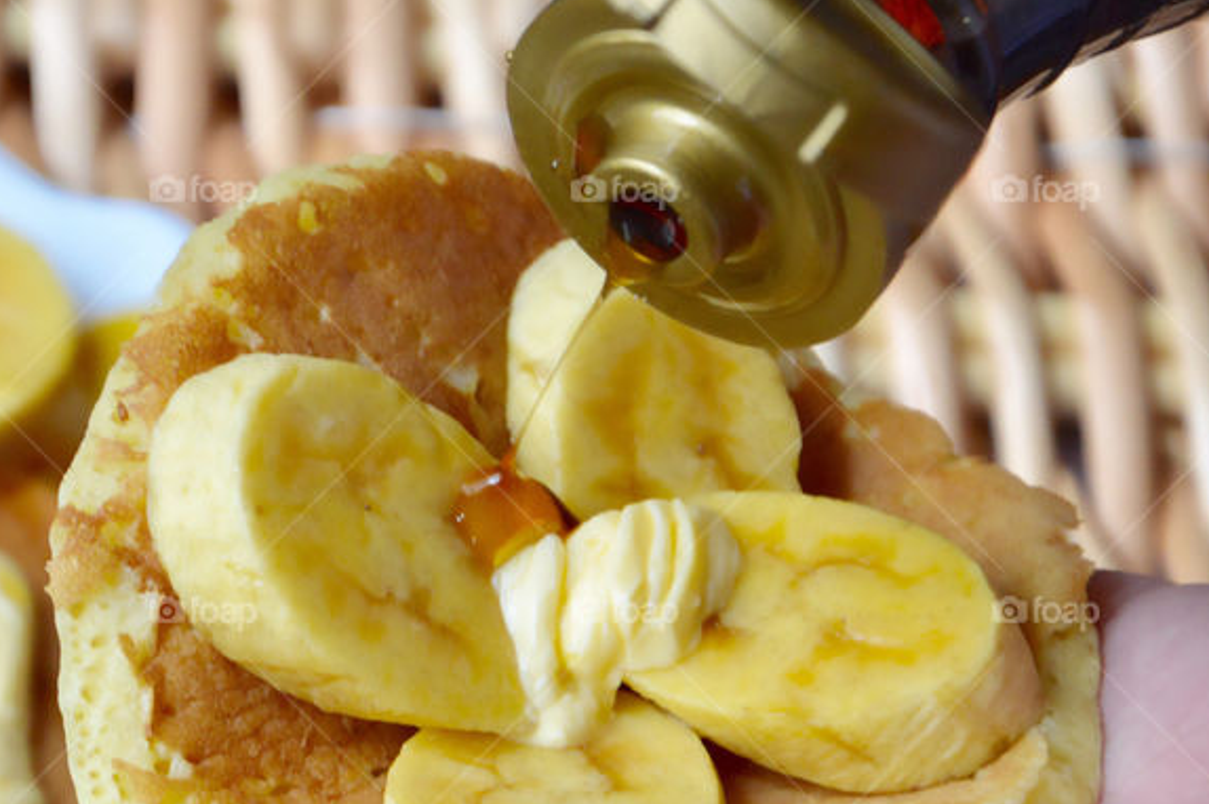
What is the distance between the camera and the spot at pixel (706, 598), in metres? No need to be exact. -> approximately 0.27 m
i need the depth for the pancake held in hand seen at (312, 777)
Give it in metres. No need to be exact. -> approximately 0.27 m
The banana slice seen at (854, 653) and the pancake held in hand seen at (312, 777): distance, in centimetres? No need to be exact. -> approximately 5 cm
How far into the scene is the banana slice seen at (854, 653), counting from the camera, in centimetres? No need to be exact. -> approximately 27 cm
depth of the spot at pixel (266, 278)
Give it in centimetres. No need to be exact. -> approximately 28 cm
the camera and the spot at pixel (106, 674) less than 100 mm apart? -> no
